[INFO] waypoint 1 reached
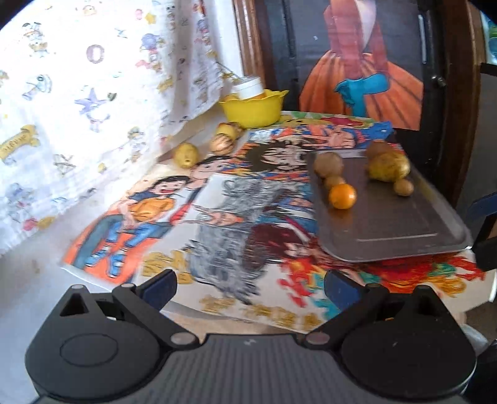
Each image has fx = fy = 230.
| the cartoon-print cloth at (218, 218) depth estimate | 307 mm. |
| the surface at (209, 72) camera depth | 555 mm. |
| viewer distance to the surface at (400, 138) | 904 mm. |
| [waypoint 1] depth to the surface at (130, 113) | 305 mm. |
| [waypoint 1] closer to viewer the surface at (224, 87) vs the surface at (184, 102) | The surface at (184, 102). |
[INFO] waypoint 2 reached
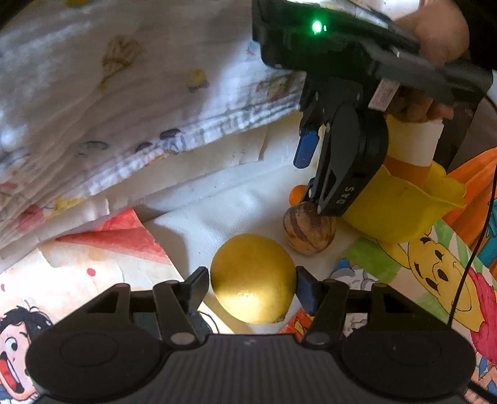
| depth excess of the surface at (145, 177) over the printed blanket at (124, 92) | 62 mm. |
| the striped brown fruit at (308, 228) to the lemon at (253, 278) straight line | 85 mm. |
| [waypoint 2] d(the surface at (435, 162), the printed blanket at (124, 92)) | 374 mm. |
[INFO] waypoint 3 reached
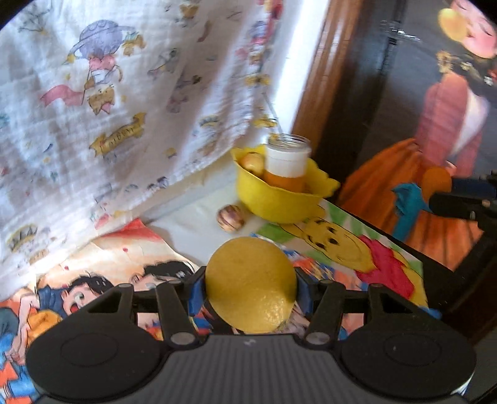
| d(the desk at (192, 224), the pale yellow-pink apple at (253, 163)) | 163 mm. |
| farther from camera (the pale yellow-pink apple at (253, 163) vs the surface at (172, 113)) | The pale yellow-pink apple at (253, 163). |
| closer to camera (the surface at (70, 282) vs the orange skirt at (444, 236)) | The surface at (70, 282). |
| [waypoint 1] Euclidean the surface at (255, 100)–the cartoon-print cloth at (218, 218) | 411 mm. |
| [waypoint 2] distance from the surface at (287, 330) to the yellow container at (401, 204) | 147 mm. |
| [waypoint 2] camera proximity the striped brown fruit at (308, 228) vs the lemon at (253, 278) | The lemon. |
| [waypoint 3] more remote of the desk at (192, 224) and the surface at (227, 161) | The surface at (227, 161). |
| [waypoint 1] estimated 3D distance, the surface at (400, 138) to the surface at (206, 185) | 1013 mm. |
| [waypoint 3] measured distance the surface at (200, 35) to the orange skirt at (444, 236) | 933 mm. |
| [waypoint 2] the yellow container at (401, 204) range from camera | 179 mm. |
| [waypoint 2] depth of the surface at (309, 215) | 187 mm. |
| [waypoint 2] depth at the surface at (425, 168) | 192 mm. |
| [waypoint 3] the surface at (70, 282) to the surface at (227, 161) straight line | 383 mm. |
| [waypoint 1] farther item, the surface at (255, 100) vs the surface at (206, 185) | The surface at (255, 100). |
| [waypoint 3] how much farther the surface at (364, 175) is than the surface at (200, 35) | 478 mm. |
